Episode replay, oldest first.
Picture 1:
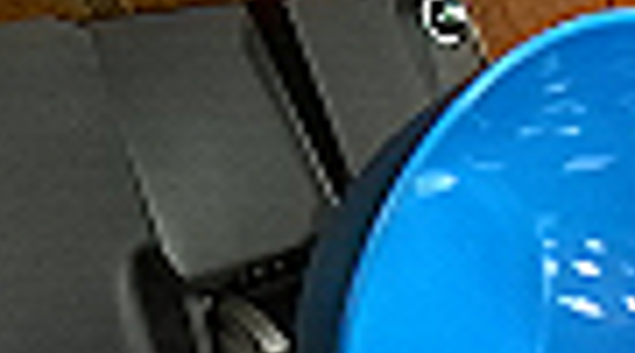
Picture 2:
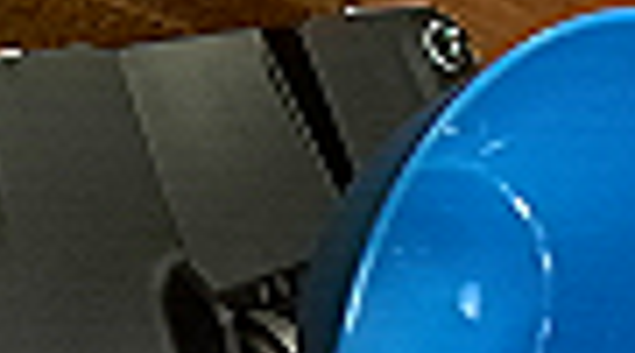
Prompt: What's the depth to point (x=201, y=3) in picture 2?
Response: 89.6 cm

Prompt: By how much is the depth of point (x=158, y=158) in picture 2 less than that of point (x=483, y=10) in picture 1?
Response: 66.4 cm

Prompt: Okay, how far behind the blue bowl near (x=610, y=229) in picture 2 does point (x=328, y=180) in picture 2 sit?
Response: 41.4 cm

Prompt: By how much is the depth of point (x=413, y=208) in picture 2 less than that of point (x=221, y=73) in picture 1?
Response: 37.6 cm

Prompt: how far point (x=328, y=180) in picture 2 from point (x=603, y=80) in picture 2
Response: 43.6 cm

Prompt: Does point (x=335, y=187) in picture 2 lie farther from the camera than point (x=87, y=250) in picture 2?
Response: Yes

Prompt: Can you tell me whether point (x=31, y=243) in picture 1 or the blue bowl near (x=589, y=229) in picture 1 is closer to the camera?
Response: The blue bowl near (x=589, y=229) in picture 1

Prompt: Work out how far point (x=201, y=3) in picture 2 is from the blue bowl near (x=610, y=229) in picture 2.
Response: 77.5 cm

